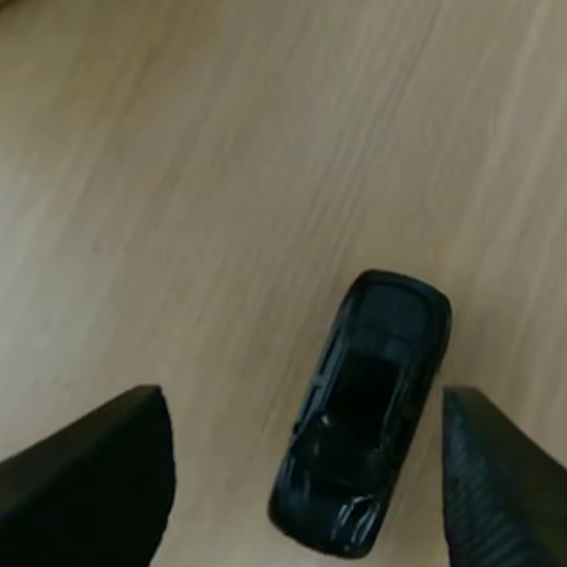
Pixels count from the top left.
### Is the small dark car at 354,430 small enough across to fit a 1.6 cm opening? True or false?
False

